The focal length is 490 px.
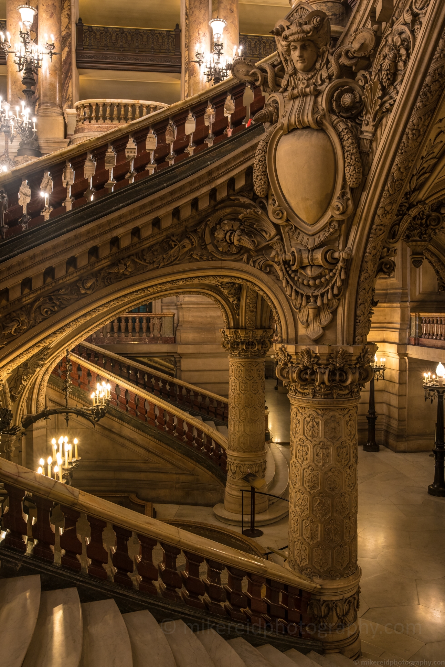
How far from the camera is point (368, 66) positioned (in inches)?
166

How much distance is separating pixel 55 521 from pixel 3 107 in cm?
832

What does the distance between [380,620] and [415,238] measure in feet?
14.6

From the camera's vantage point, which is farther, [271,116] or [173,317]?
[173,317]

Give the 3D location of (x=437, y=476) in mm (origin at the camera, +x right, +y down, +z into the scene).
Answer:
(4161, 2776, 9505)

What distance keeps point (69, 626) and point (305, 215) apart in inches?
147

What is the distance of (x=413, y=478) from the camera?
10414 millimetres

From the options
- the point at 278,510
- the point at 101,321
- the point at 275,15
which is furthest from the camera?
the point at 275,15

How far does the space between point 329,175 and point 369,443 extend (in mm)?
9634

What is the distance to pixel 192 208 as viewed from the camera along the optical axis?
16.0 feet

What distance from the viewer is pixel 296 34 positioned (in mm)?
4112

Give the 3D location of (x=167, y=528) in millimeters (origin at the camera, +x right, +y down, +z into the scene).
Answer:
(-442, 1575, 3978)

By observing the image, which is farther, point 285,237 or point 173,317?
point 173,317

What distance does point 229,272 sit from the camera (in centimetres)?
537

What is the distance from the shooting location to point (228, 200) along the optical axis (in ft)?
16.4

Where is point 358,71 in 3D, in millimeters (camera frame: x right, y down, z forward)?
(1179, -2274, 4237)

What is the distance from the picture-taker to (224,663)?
12.0ft

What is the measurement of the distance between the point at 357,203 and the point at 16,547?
3.96 meters

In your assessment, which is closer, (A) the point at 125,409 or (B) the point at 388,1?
(B) the point at 388,1

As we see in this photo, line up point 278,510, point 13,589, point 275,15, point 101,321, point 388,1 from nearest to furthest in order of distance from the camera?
point 13,589 → point 388,1 → point 101,321 → point 278,510 → point 275,15

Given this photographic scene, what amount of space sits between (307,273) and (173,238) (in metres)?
1.39

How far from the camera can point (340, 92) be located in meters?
4.25

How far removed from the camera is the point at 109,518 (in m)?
3.65
